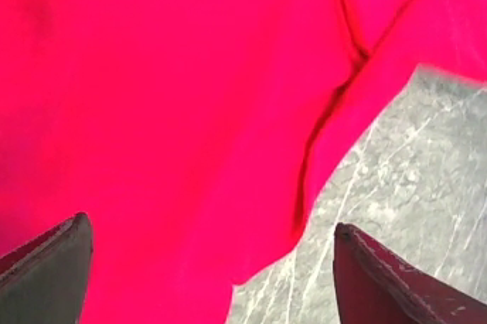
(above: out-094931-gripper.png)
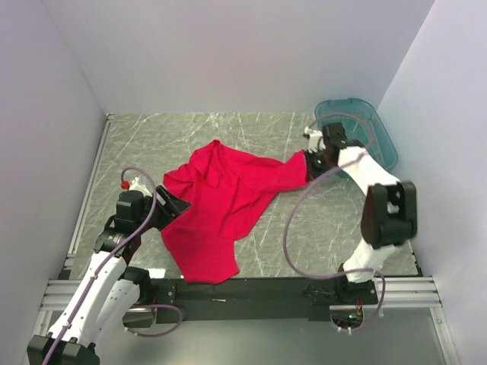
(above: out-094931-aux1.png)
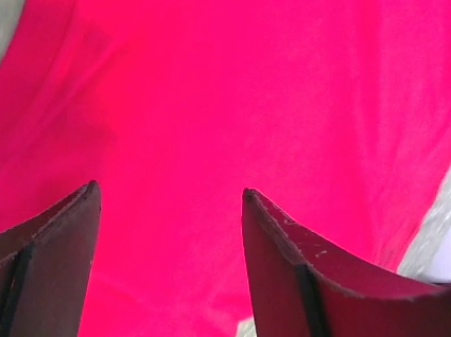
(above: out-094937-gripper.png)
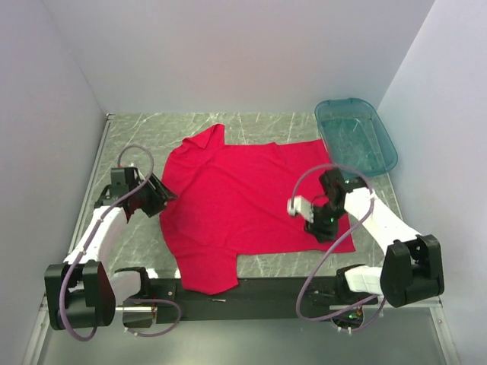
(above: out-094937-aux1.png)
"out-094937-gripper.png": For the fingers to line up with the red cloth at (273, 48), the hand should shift 0.061m right.
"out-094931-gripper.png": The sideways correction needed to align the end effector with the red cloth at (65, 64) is 0.069m left.
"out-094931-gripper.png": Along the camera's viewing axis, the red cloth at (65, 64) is 0.242m out.
